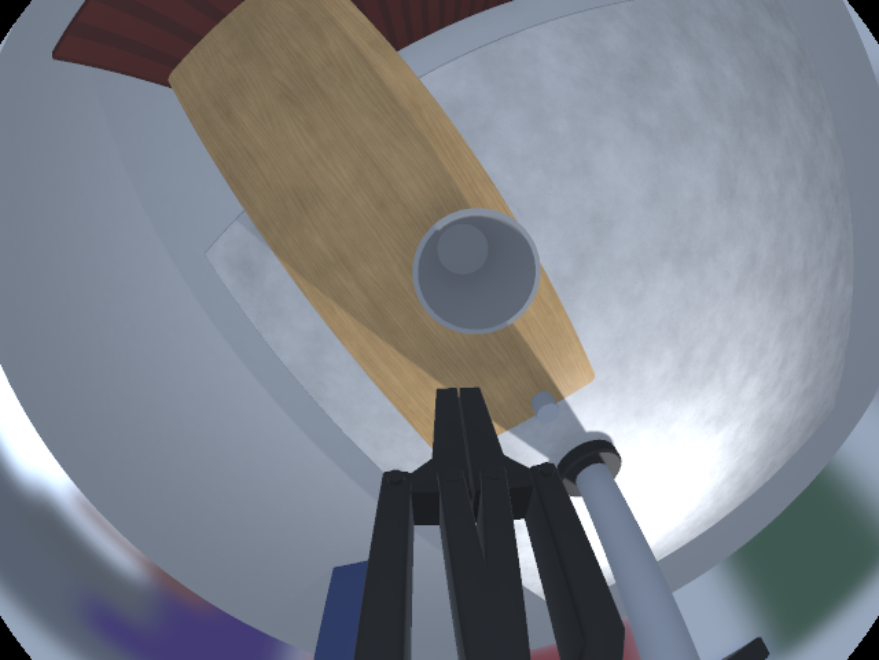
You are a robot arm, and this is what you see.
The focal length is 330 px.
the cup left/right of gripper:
right
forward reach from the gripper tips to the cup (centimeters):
17
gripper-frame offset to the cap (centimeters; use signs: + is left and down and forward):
(-10, 11, 15)
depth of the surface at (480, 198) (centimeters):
26
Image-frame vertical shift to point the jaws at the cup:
up
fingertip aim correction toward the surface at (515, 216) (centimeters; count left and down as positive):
(-6, -7)
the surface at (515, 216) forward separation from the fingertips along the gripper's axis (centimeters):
18
